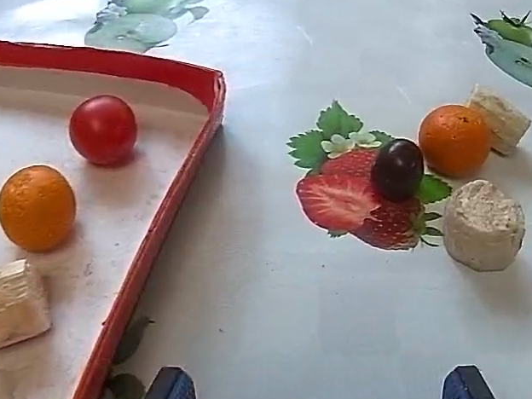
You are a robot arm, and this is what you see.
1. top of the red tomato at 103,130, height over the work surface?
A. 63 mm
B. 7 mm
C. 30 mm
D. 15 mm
C. 30 mm
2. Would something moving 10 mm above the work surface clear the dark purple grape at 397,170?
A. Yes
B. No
B. No
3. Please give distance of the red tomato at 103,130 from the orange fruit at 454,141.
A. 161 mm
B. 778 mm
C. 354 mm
A. 161 mm
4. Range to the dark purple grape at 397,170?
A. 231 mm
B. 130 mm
A. 231 mm
